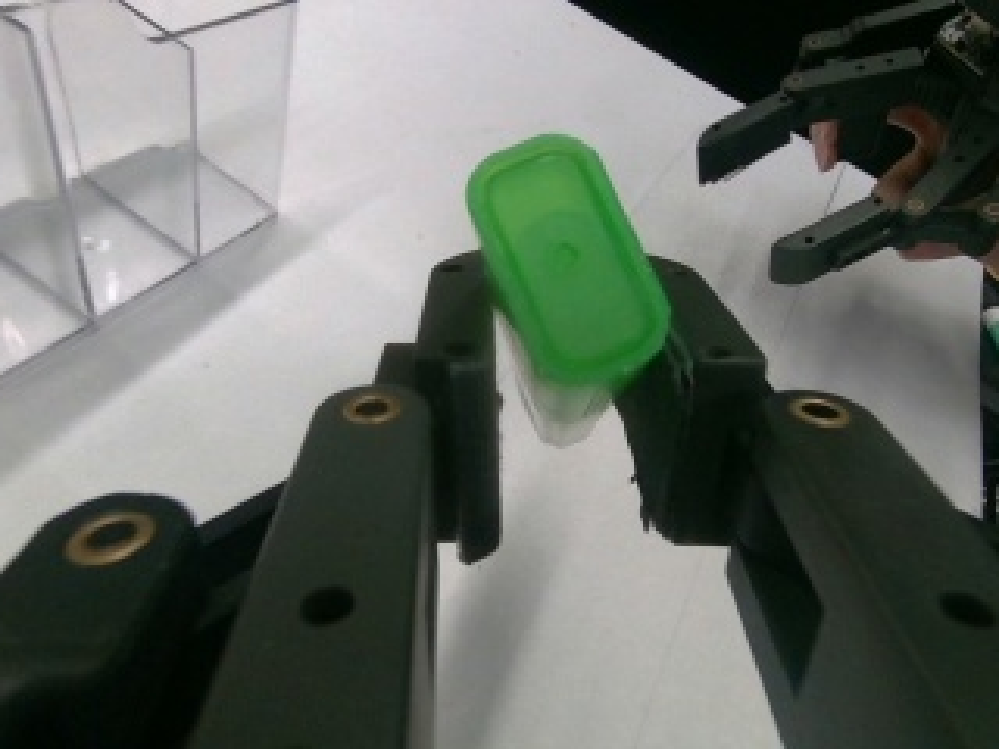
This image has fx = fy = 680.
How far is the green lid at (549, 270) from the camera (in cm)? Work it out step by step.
True size ≈ 1.9 cm
Edges: (498, 295), (631, 232)
Apparent size = √((631 - 498)² + (295 - 232)²) = 147 px
Distance = focal length · true size / apparent size = 680 · 1.9 / 147 = 8.8 cm
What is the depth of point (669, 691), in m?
0.197
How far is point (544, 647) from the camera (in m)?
0.194
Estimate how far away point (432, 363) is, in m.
0.085
